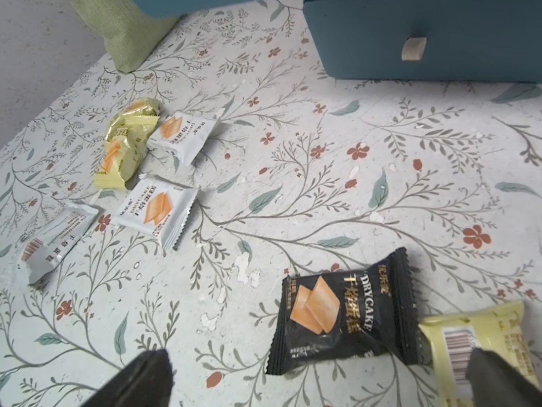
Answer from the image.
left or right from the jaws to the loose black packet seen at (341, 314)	Right.
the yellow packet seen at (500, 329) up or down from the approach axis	Down.
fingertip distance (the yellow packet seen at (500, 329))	102 millimetres.
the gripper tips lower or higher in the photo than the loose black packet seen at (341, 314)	Lower.
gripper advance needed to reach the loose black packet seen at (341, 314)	69 millimetres.
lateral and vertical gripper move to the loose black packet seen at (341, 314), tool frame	Right by 12 millimetres; down by 52 millimetres.
